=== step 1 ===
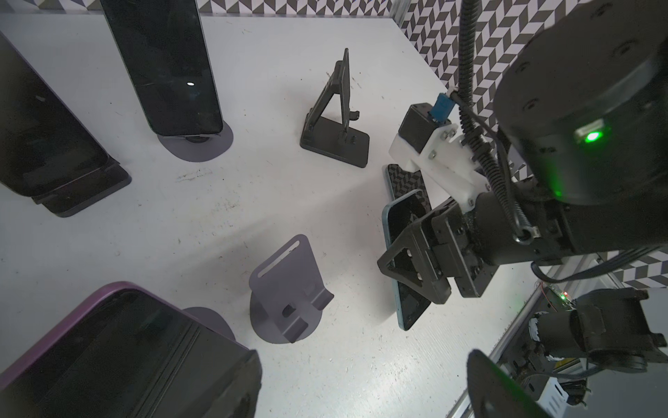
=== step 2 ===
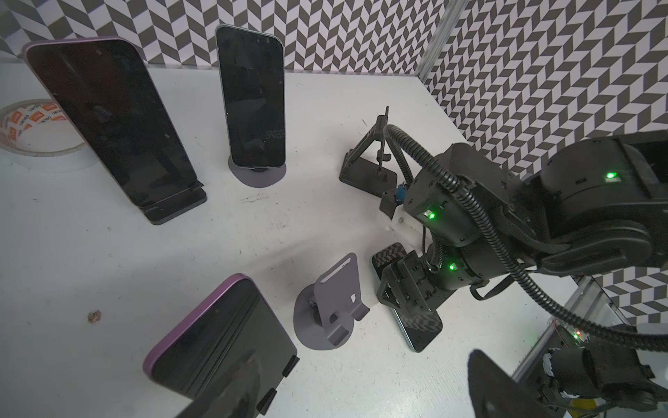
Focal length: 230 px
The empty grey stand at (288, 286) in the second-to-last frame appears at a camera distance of 21.0 cm.
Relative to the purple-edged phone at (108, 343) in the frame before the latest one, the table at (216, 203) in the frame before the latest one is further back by 18.0 cm.
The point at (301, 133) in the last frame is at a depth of 46.5 cm.
